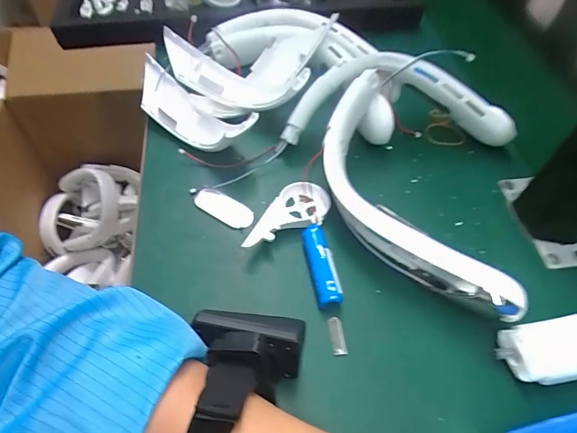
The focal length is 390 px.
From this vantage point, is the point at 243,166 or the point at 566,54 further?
the point at 566,54

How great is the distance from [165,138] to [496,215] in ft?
1.143

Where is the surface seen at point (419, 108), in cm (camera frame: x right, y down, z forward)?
(15.8, -12.9, 47.4)

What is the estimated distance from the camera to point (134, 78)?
3.195 feet

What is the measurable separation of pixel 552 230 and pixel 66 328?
39.3 centimetres

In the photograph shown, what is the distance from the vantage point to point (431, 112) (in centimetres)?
48.1

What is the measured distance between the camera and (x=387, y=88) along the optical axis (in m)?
0.414

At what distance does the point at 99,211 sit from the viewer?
46.77 inches

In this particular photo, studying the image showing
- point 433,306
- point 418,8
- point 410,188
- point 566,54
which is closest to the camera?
point 433,306

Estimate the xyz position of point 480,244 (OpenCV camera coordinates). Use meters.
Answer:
(0.175, 0.025, 0.358)

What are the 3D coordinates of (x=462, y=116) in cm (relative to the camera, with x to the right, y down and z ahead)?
(18.3, -10.5, 41.3)

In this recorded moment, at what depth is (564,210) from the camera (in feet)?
1.128

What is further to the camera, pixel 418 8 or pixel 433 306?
pixel 418 8

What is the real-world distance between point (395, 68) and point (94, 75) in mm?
943

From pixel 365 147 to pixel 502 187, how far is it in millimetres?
145

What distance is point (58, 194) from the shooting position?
3.923 feet

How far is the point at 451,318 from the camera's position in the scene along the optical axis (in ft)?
1.001

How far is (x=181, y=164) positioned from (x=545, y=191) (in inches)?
13.58

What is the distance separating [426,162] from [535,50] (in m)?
0.226

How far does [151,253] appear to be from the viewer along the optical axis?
341mm

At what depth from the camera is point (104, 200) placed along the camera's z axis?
3.829 feet

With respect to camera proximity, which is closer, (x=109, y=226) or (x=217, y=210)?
(x=217, y=210)

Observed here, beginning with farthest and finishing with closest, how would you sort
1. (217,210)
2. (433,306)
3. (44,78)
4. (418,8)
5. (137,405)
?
(44,78) > (418,8) > (217,210) > (433,306) > (137,405)
